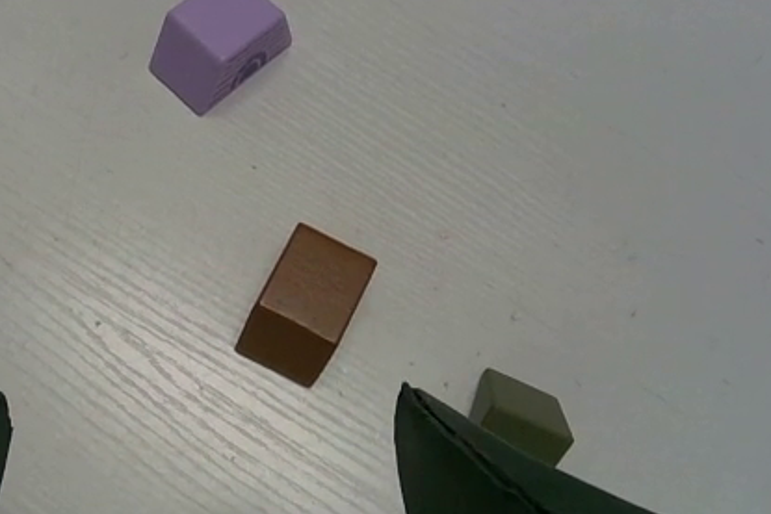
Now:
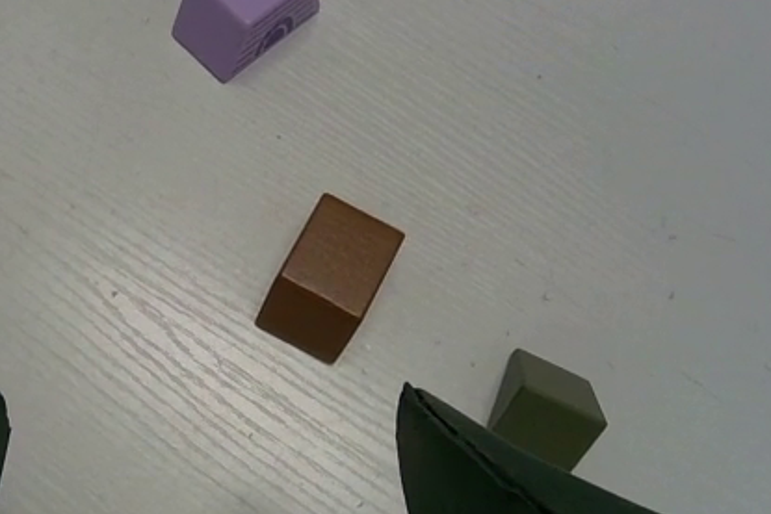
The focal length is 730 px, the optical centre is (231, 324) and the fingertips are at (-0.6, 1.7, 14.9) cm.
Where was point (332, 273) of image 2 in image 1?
[308, 300]
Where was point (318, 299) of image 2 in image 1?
[295, 325]
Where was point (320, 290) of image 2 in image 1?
[296, 316]
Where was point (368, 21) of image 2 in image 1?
[339, 53]
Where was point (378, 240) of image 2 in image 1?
[351, 267]
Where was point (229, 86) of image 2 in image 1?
[205, 118]
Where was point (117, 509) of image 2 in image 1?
out of view
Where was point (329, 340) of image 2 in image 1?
[307, 364]
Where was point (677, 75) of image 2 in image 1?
[633, 101]
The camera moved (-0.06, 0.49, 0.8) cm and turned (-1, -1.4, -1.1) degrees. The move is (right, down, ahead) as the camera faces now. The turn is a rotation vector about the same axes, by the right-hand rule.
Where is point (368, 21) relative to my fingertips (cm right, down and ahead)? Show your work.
Same point in image 1: (339, 53)
Lens distortion: small, but the shift is too small to rely on once the turn is undone
Estimated depth ~ 28.5 cm
Right of the camera ~ 5.4 cm
Down from the camera ~ -12.0 cm
From the fingertips = (right, down, depth) - fingertips = (5.4, -12.0, 28.5) - (-0.6, 1.7, 14.9) = (6.0, -13.7, 13.6) cm
Between the fingers? no
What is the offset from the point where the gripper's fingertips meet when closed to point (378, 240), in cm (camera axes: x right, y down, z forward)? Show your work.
Same point in image 1: (351, 267)
Lens distortion: small, but the shift is too small to rely on once the turn is undone
Estimated depth ~ 23.0 cm
Right of the camera = (x - centre x) * depth / focal length = (378 - 231) * 23.0 / 730 = 4.6 cm
Down from the camera = (y - centre y) * depth / focal length = (240 - 324) * 23.0 / 730 = -2.6 cm
From the fingertips = (right, down, depth) - fingertips = (4.6, -2.6, 23.0) - (-0.6, 1.7, 14.9) = (5.2, -4.3, 8.1) cm
Between the fingers? no
